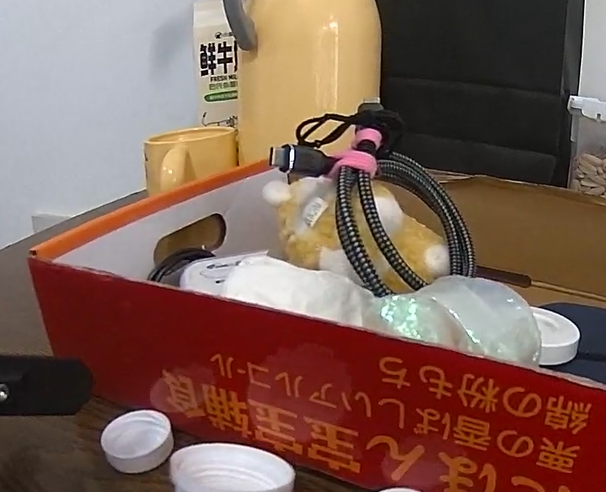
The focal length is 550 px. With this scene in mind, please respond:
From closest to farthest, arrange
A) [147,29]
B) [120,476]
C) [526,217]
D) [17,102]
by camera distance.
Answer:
[120,476] < [526,217] < [147,29] < [17,102]

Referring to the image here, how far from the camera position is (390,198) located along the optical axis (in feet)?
0.82

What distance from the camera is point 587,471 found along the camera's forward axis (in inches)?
4.90

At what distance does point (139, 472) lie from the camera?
19.8 centimetres

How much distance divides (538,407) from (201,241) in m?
0.26

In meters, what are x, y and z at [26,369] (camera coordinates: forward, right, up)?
(0.155, -0.089, -0.033)

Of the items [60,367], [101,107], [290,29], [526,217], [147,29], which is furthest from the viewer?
[101,107]

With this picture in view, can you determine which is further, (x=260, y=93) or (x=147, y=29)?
(x=147, y=29)

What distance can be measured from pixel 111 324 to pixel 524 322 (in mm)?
157

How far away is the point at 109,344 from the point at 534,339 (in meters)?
0.17

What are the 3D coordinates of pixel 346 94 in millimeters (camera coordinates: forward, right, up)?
(495, 35, 142)

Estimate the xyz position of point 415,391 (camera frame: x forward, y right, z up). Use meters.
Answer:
(0.146, 0.031, -0.040)

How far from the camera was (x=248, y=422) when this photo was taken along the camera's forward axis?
7.47 inches

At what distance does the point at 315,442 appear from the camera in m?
0.17

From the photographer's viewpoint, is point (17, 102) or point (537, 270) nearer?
point (537, 270)

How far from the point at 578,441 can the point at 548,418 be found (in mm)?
11

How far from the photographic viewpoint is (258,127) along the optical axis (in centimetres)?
51.5

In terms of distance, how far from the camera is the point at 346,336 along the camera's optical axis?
0.15m

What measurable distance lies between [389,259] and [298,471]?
9.5 cm

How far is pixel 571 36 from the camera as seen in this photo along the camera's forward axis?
0.47m

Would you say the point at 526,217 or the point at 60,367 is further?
the point at 526,217

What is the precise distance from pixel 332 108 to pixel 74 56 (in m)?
0.82

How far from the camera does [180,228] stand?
0.33m
